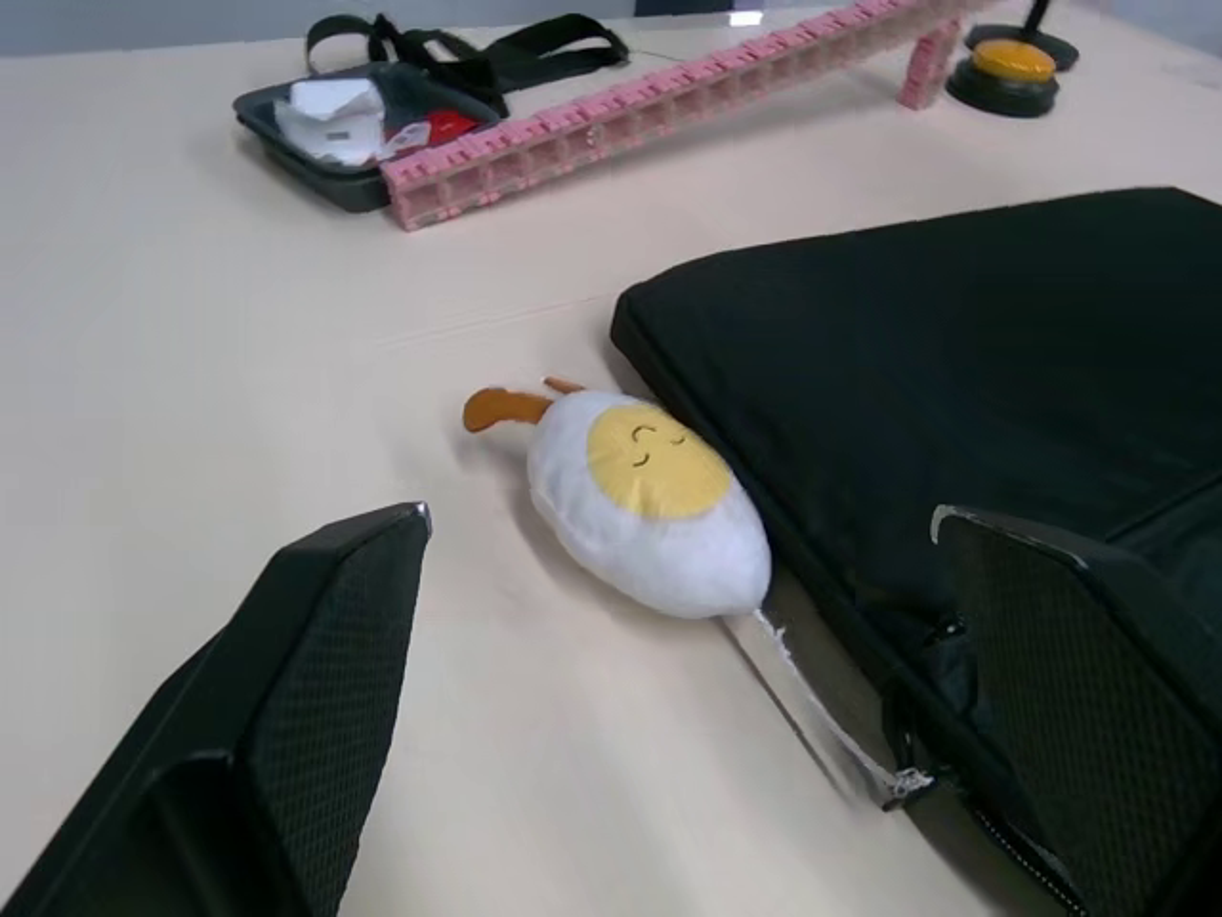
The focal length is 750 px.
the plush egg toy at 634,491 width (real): 2.2 inches.
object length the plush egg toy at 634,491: 3.7 inches.
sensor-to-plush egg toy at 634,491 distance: 9.2 inches.
